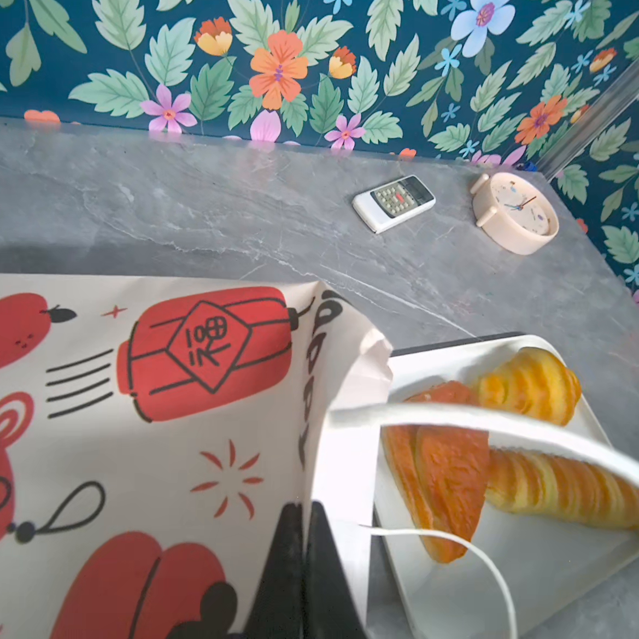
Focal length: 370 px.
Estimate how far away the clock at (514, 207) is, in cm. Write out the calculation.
Physical size: about 13.4 cm
Opposite edges: (509, 172), (522, 254)
Size in the image = sqrt((522 - 509)^2 + (254 - 172)^2) = 83 px
Distance from the camera = focal length * physical size / size in the image = 370 * 13.4 / 83 = 59.7 cm
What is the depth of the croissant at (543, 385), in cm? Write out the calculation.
Physical size: about 9.4 cm
Opposite edges: (491, 372), (580, 394)
Size in the image = sqrt((580 - 491)^2 + (394 - 372)^2) = 92 px
Distance from the camera = focal length * physical size / size in the image = 370 * 9.4 / 92 = 37.8 cm
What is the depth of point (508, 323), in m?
0.466
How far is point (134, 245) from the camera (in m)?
0.343
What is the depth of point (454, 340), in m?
0.421
